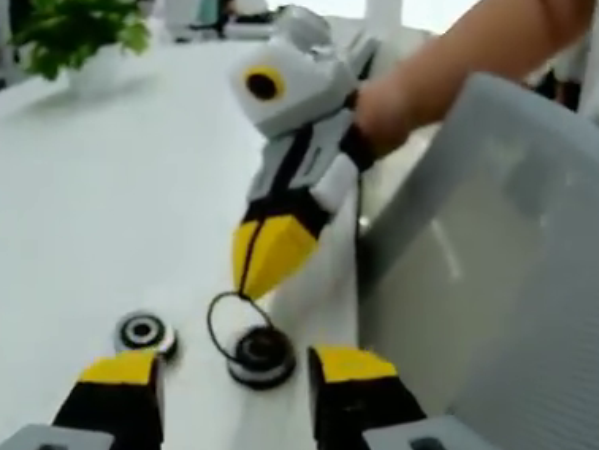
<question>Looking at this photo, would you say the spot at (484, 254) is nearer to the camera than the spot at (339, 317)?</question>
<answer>Yes</answer>
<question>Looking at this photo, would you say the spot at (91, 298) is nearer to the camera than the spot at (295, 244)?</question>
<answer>No</answer>
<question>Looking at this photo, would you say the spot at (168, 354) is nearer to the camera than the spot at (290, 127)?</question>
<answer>Yes</answer>
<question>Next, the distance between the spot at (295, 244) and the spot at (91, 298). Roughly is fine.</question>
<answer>17 cm</answer>
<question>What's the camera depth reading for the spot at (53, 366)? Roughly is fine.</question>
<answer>17 cm</answer>
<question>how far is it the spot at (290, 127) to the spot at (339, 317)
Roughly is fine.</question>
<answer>14 cm</answer>
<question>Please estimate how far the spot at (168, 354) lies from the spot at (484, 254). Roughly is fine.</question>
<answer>22 cm</answer>
